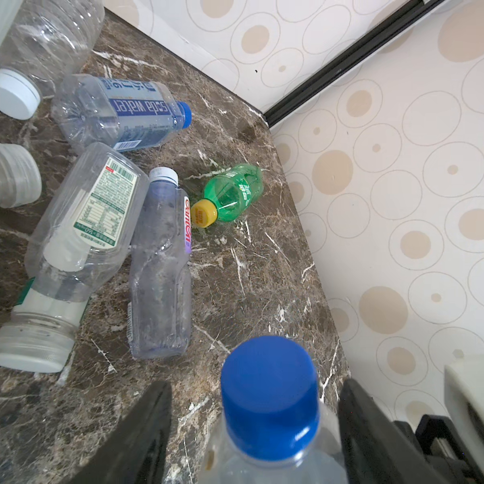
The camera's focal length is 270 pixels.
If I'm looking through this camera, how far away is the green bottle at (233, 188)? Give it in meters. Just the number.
0.366
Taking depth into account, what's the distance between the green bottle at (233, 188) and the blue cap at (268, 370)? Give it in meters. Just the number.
0.304
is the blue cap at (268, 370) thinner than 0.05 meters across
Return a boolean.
true
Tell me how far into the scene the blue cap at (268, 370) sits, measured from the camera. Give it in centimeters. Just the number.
8.1
